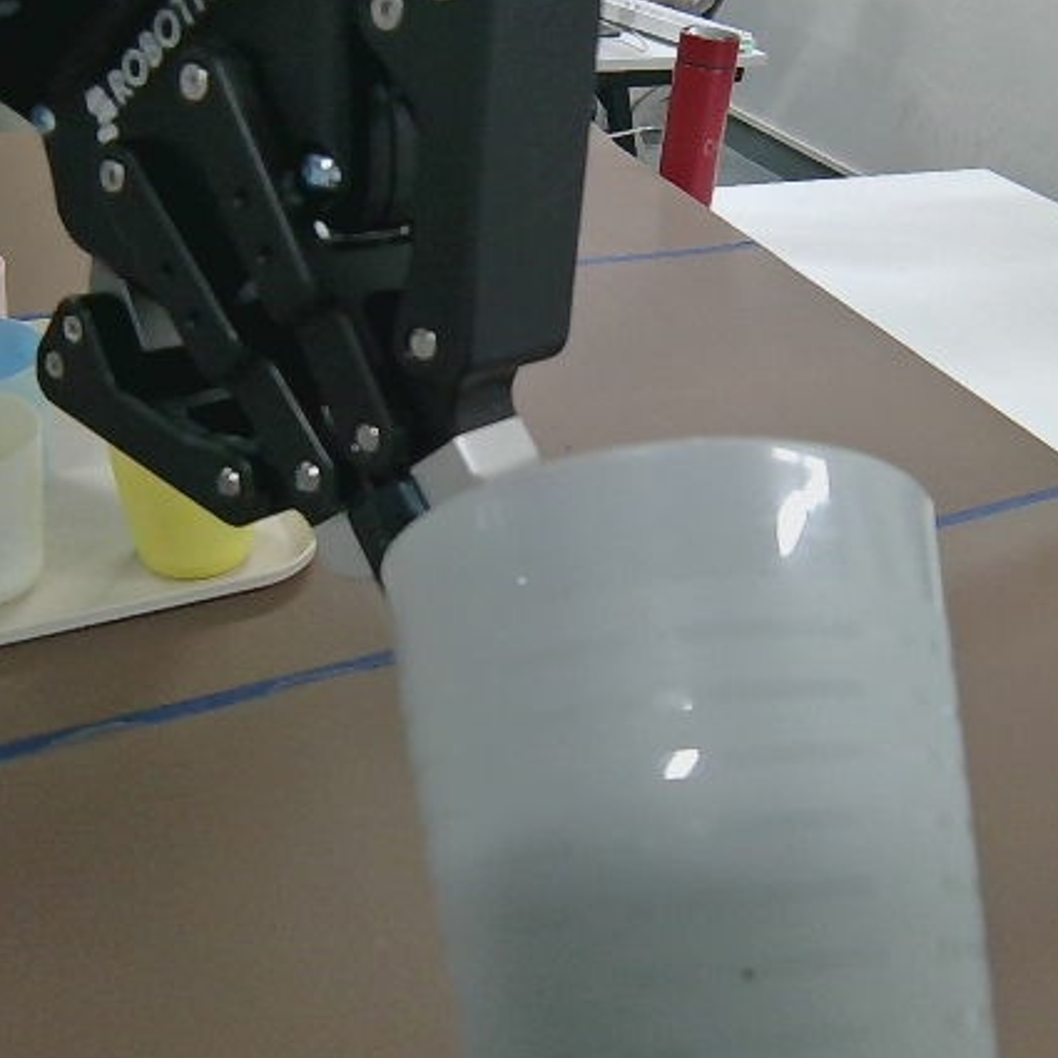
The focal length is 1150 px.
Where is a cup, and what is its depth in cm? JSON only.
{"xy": [700, 790], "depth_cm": 13.4}
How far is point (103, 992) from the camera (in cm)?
39.4
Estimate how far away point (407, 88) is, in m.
0.165
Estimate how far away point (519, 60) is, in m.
0.161
